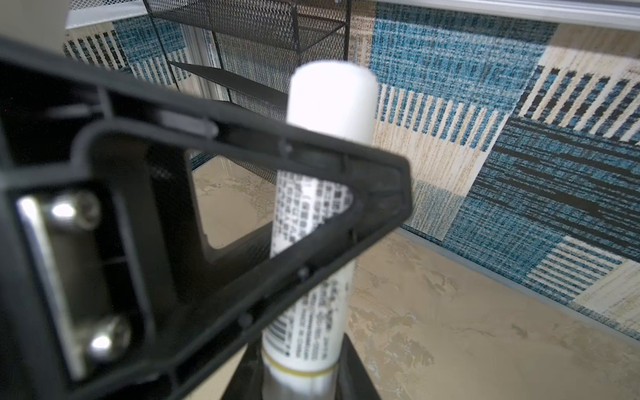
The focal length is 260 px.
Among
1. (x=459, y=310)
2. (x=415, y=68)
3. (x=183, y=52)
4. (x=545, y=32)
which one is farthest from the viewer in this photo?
(x=183, y=52)

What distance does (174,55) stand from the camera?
58.1 cm

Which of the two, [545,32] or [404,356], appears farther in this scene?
[404,356]

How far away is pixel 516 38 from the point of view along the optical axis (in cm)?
33.5

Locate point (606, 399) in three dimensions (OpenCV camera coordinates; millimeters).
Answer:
(375, 246, 372)

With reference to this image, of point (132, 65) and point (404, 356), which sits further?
point (132, 65)

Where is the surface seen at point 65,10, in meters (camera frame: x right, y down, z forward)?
(-0.072, -0.050, 0.069)

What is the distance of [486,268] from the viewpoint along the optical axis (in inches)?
20.50

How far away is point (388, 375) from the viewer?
14.68 inches

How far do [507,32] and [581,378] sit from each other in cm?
44.4

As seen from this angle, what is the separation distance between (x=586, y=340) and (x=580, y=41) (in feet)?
1.291

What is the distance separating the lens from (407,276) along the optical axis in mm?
483

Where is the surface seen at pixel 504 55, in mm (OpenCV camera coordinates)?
(230, -170, 350)

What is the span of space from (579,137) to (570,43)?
0.110 metres

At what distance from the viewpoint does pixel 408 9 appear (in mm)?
372

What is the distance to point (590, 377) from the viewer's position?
389 millimetres

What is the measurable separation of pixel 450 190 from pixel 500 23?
0.239 metres

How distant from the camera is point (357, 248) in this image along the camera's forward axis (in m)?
0.061

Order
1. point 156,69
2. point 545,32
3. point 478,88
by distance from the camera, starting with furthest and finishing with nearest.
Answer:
1. point 156,69
2. point 478,88
3. point 545,32

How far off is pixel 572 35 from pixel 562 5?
6.1 cm

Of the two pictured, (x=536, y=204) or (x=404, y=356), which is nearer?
(x=404, y=356)

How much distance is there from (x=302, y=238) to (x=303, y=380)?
0.126 feet

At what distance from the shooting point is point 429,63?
0.396m
